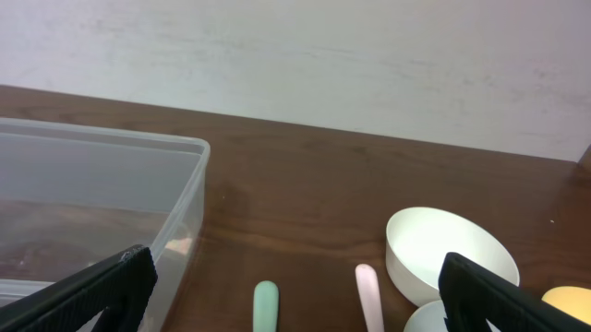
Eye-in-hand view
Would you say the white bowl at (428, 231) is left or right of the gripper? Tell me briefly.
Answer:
Right, I think.
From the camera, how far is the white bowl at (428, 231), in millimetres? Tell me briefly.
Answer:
About 344 mm.
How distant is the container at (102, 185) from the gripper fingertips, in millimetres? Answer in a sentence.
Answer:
I estimate 314 mm.
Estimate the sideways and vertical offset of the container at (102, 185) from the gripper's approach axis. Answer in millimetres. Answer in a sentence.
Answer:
Move 211 mm left and 86 mm down.
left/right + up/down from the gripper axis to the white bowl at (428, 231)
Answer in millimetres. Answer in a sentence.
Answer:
Go 154 mm right and 142 mm down.
